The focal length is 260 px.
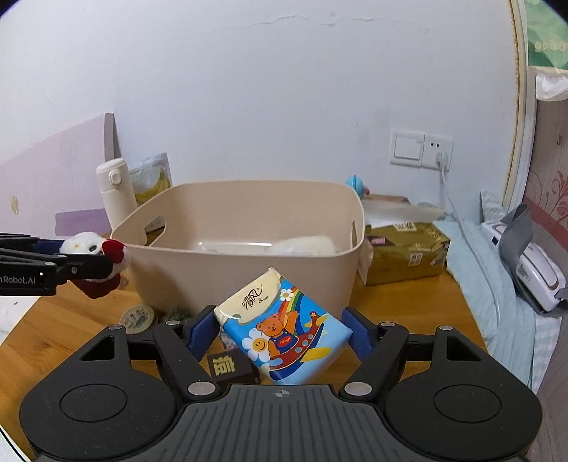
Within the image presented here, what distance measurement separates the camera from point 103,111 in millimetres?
612

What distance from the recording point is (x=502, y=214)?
548 millimetres

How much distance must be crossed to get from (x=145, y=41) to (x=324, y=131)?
566 mm

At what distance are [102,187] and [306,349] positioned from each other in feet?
1.490

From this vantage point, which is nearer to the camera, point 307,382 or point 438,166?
point 307,382

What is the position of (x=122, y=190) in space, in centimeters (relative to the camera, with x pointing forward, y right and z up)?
(40.3, -28.0, 10.7)

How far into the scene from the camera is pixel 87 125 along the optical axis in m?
0.594

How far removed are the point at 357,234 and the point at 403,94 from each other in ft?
1.516

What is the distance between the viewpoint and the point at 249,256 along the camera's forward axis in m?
0.224

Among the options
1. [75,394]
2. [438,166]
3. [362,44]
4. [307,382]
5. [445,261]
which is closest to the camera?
[75,394]

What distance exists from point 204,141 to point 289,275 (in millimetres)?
555

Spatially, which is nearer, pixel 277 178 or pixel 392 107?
pixel 392 107

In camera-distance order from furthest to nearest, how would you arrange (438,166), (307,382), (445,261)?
(438,166), (445,261), (307,382)

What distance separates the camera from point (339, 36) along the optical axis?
1.484 ft

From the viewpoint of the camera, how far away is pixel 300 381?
0.341 feet

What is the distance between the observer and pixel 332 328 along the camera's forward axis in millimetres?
118

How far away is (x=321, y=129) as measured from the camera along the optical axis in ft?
1.937

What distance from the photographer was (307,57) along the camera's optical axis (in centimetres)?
49.5

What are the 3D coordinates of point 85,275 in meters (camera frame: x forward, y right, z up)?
(0.153, -0.140, -0.018)

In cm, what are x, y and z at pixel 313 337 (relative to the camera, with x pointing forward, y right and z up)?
(11.6, 1.5, -3.9)

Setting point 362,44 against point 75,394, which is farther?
point 362,44

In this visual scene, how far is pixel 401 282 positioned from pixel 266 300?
293 millimetres

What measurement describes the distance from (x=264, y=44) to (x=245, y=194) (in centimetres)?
40.2
